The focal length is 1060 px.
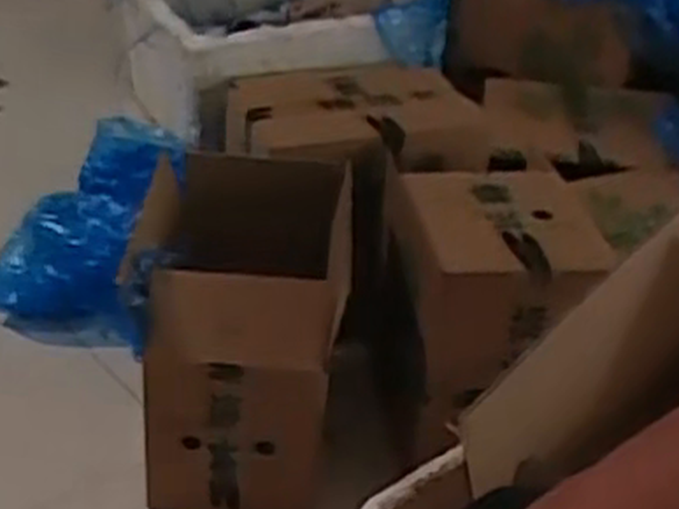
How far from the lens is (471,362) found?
113.9 cm

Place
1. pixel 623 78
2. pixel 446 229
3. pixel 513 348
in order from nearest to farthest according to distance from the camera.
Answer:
pixel 513 348, pixel 446 229, pixel 623 78

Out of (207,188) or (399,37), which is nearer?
(207,188)

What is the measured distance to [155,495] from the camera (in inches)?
44.00

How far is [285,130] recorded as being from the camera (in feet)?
4.203

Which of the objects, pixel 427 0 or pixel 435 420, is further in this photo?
pixel 427 0

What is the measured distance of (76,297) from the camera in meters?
1.390

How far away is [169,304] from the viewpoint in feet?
3.356

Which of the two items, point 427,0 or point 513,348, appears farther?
point 427,0

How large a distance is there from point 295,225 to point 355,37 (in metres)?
0.695

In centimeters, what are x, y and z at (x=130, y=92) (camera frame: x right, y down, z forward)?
(-40.7, -31.5, 204.4)

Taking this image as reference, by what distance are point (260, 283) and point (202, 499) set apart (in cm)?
25.9

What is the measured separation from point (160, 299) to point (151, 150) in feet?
2.494

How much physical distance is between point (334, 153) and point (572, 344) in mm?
622

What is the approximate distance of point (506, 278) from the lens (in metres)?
1.075

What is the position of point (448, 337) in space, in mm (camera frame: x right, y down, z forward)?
(110, 87, 1118)

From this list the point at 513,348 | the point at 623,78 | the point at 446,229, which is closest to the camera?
the point at 513,348

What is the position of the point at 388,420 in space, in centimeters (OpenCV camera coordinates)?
(5.4, 18.7, 119.8)

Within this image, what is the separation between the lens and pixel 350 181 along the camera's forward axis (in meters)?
1.336

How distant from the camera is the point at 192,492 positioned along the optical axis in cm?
111.5

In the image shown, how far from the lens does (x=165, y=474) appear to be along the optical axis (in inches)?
43.42

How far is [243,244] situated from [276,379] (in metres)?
0.292

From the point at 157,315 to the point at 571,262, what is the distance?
0.420 m
